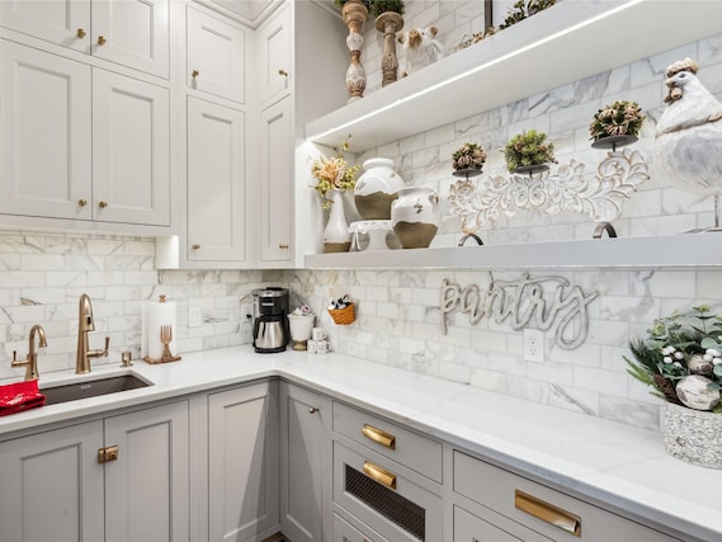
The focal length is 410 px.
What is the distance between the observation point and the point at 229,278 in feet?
8.74

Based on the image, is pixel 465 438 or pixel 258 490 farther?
pixel 258 490

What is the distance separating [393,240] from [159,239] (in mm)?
1333

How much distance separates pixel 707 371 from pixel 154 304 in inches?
92.9

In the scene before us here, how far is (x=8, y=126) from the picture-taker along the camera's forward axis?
1.70m

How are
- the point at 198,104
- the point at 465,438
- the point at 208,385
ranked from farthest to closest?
1. the point at 198,104
2. the point at 208,385
3. the point at 465,438

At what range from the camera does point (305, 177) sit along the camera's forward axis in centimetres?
219

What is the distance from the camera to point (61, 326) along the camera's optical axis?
207 centimetres

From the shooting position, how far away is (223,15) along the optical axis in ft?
7.64

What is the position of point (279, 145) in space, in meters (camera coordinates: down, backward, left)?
(-0.71, -2.30, 0.45)

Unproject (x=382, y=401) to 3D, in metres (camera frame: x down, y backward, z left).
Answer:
(0.50, -1.55, -0.08)

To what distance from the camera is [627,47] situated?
4.05ft

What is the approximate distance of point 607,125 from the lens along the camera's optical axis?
114 centimetres

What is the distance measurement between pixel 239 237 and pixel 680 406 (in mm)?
2132

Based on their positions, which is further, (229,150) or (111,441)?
(229,150)

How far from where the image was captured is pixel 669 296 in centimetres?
122

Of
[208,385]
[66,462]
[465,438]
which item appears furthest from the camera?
[208,385]

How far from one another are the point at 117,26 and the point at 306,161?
106 centimetres

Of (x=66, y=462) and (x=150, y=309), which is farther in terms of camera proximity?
(x=150, y=309)

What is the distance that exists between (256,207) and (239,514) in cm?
163

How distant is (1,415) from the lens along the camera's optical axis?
4.92ft

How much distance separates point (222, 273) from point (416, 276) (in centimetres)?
132

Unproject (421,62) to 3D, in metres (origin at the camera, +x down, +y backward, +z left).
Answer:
(-0.92, -1.78, -0.27)
